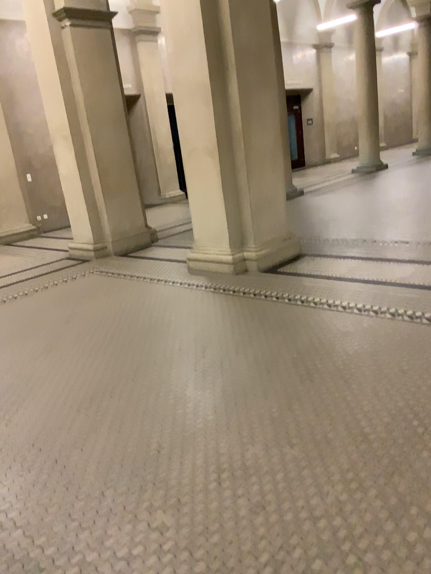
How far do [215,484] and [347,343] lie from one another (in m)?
1.47

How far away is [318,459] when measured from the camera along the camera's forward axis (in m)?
2.04

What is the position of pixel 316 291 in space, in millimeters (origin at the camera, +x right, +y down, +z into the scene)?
(890, 94, 4148)

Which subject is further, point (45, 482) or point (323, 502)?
point (45, 482)

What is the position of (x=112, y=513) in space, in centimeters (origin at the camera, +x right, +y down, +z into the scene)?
(-41, 93, 189)

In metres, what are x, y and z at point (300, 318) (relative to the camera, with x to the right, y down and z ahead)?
(0.66, 0.29, 3.63)

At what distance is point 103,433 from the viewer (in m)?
2.46

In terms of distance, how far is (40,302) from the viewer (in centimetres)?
490

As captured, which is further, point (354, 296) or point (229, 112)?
point (229, 112)

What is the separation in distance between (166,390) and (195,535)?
1.13 m

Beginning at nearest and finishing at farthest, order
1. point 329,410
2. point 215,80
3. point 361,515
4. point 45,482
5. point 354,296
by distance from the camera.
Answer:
point 361,515, point 45,482, point 329,410, point 354,296, point 215,80

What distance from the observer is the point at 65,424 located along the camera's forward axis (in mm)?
2594

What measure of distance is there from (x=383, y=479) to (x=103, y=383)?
5.82ft

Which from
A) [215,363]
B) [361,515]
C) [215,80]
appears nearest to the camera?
[361,515]

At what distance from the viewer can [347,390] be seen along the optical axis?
2.53 m

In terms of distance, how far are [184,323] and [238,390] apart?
123 cm

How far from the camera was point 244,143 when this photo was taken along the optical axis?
4.88 metres

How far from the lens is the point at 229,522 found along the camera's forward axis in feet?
5.79

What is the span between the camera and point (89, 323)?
4117 mm

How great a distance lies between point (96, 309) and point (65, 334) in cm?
55

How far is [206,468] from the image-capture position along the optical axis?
2.07 m

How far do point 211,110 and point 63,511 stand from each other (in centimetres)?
392
